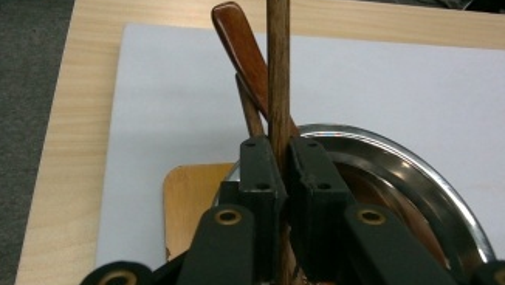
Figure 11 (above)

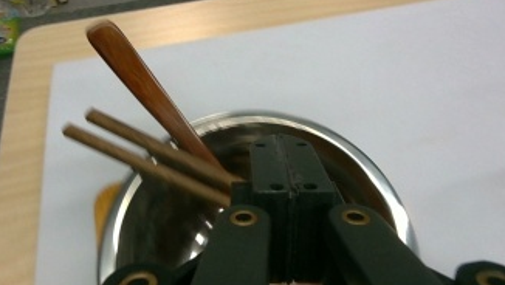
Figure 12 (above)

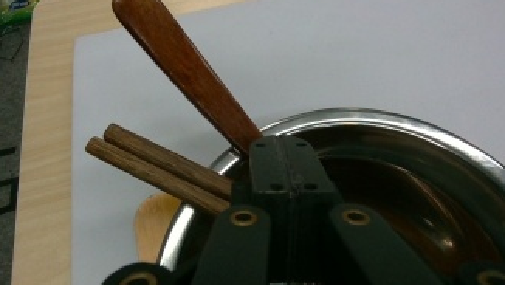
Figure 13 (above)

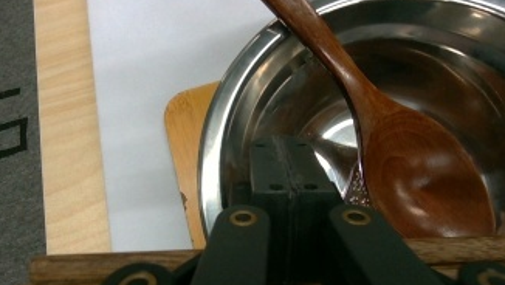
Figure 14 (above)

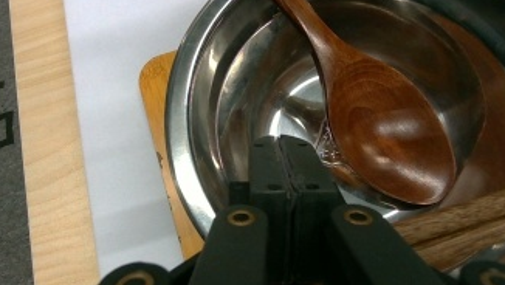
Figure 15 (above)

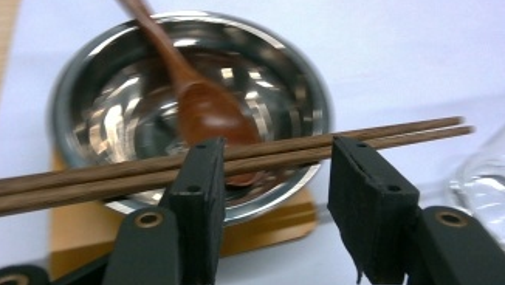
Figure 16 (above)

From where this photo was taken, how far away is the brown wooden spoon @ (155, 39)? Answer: roughly 0.188 metres
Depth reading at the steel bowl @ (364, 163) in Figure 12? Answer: roughly 0.168 metres
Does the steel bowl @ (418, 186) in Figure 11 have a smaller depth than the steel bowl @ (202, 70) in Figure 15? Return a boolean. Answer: false
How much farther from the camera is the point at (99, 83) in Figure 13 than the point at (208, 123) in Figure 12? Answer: 0.029 metres
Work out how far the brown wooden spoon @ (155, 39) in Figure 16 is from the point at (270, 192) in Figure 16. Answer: roughly 0.110 metres
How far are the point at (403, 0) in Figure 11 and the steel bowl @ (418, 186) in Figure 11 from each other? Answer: roughly 1.787 metres
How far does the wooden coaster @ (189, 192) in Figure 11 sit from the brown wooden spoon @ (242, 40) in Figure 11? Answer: roughly 0.091 metres
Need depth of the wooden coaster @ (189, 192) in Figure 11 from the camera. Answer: roughly 0.194 metres
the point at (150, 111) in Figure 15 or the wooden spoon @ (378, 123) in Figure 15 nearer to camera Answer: the wooden spoon @ (378, 123) in Figure 15
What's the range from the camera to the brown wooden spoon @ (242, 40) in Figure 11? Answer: roughly 0.160 metres
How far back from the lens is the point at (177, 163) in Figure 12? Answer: roughly 0.163 metres
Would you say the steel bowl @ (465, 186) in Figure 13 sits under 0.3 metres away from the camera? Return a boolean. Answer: true
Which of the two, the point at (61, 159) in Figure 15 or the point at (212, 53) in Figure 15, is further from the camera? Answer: the point at (61, 159) in Figure 15
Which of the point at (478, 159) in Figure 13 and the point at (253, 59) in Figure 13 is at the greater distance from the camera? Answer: the point at (253, 59) in Figure 13
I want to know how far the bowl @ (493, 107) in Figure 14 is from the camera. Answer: roughly 0.128 metres
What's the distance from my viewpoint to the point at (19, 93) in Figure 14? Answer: roughly 0.933 metres
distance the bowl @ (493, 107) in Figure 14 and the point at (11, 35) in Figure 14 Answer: roughly 1.239 metres
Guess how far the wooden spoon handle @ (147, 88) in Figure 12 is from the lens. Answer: roughly 0.170 metres
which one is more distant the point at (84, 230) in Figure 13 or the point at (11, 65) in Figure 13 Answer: the point at (11, 65) in Figure 13
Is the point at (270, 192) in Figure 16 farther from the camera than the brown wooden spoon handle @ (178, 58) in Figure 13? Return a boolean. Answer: true
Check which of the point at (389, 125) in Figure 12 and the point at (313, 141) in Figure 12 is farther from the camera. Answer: the point at (389, 125) in Figure 12
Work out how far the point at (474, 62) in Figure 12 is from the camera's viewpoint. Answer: roughly 0.284 metres
